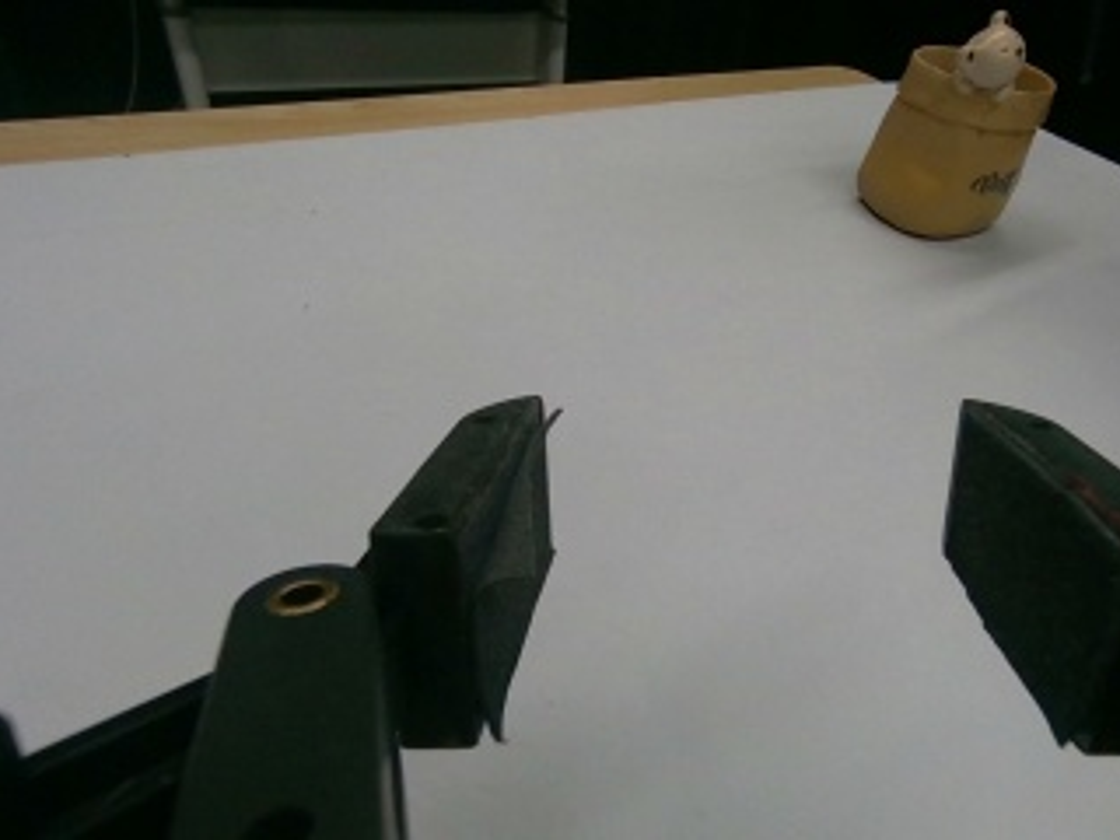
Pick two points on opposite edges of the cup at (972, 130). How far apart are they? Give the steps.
Physical size ≈ 7.3 cm
Endpoints: (896, 95), (1026, 156)
Size in pixels = √((1026 - 896)² + (156 - 95)²) = 144 px
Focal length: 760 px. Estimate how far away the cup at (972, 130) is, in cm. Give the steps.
Distance = focal length · physical size / size in pixels = 760 · 7.3 / 144 = 38.5 cm
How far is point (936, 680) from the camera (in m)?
0.201
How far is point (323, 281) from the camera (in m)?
0.290
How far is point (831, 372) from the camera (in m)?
0.300
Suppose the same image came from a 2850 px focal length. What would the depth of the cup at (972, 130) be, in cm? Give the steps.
Distance = focal length · physical size / size in pixels = 2850 · 7.3 / 144 = 144.5 cm
